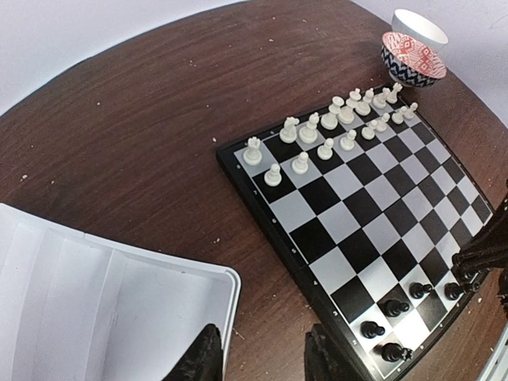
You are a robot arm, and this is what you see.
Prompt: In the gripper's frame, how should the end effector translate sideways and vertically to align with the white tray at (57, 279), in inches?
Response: Left 7.9 in and down 2.7 in

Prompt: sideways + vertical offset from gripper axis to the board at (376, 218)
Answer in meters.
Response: Right 0.110 m and down 0.032 m

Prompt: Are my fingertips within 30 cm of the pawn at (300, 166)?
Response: Yep

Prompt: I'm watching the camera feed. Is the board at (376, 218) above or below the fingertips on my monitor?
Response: Above

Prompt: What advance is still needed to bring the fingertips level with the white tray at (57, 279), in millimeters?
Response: Approximately 84 mm

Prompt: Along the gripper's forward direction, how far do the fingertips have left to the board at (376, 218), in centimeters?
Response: Approximately 15.2 cm

